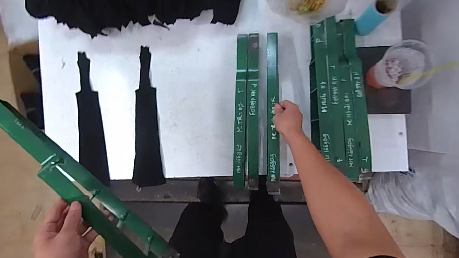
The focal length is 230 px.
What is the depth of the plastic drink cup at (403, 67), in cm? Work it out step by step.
Edges: (366, 73), (431, 73)
Real size ~ 17.7 cm
Size in pixels = 431 - 366 = 65 px
Depth = focal length * real size / size in pixels = 230 * 17.7 / 65 = 62.6 cm
